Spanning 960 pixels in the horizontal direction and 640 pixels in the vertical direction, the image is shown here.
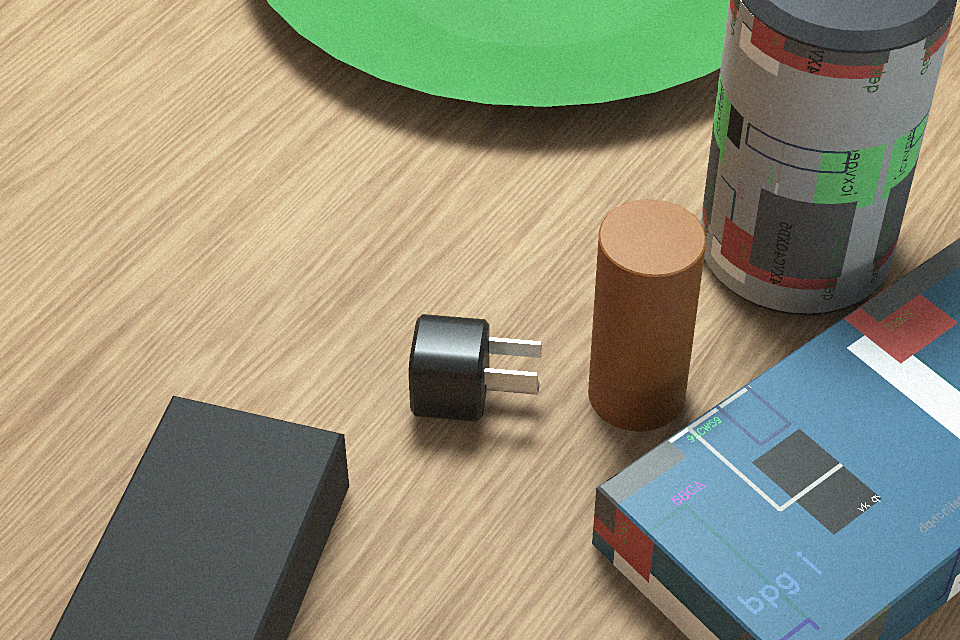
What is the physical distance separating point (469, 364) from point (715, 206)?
0.336 feet

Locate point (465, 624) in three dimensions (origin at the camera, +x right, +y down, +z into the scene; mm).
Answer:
(-4, 89, 524)

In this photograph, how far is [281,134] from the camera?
0.661 metres

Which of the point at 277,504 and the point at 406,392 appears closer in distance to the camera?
the point at 277,504

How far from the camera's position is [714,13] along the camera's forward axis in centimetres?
68.9

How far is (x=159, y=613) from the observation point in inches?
19.44

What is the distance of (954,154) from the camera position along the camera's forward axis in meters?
0.653

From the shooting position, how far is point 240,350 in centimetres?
59.3

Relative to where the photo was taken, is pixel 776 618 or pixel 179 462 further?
pixel 179 462

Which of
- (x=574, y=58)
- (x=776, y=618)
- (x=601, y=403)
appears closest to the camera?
(x=776, y=618)

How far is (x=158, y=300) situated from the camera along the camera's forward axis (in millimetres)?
608

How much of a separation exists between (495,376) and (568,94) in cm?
13.7

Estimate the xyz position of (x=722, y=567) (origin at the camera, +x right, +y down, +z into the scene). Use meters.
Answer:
(0.068, 0.069, 0.501)

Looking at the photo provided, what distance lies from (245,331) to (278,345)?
0.013 m

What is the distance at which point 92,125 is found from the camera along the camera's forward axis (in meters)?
0.665

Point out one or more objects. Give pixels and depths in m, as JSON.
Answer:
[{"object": "charger", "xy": [462, 367], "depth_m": 0.552}]

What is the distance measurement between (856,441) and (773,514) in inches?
1.48

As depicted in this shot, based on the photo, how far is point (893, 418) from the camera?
53.5cm
